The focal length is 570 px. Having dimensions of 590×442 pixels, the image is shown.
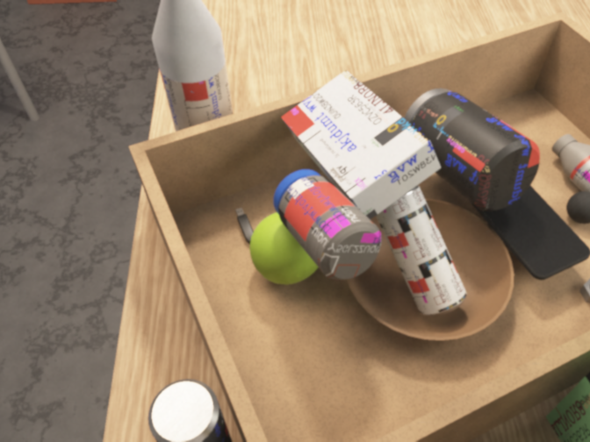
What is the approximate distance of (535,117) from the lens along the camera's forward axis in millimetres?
809

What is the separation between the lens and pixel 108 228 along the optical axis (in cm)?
160.3

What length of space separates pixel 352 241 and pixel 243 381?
0.642 feet

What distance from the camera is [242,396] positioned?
44.9cm

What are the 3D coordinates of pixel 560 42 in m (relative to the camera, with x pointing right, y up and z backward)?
(0.365, 0.245, -0.769)

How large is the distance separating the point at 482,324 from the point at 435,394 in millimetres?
86

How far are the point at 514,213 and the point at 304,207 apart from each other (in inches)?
10.64

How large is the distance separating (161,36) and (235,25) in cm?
38.1

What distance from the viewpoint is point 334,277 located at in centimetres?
51.3

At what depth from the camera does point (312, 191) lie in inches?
21.08

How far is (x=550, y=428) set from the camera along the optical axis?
1.786 ft

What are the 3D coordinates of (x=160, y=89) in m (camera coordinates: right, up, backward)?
(-0.203, 0.198, -0.864)

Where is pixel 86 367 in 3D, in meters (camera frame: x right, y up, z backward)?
(-0.490, -0.344, -1.353)

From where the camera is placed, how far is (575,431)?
1.661ft

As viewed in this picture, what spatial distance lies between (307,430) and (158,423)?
17.5cm

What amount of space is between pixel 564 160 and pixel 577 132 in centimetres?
9.8

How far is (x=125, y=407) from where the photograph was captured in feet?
1.865

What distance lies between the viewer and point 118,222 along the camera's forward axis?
1615 millimetres
